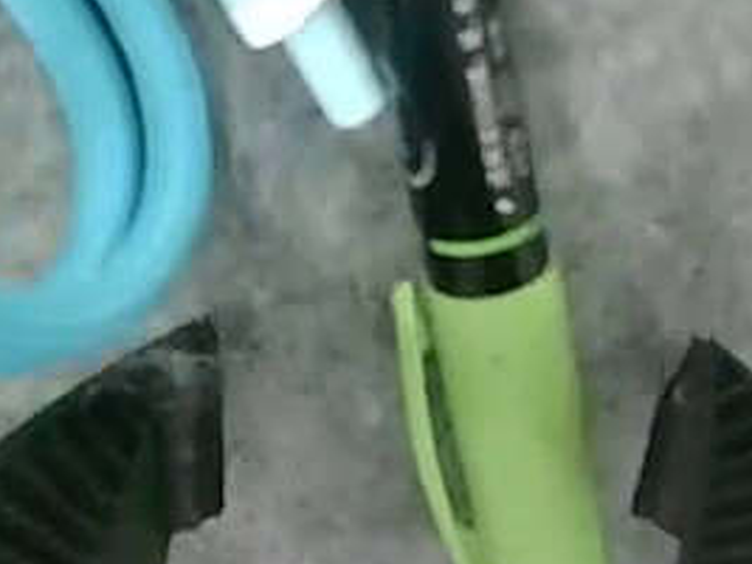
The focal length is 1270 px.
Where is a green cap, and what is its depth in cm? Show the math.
Pixel: (494, 407)
Edge pixels: (417, 471), (587, 445)
Span in the image = √((587 - 417)² + (471 - 445)²) = 172 px
Real span ≈ 1.6 cm
Distance = focal length · real span / span in the image = 1270 · 1.6 / 172 = 11.8 cm
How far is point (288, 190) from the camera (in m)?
0.12
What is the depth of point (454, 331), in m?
0.11
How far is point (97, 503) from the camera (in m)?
0.10
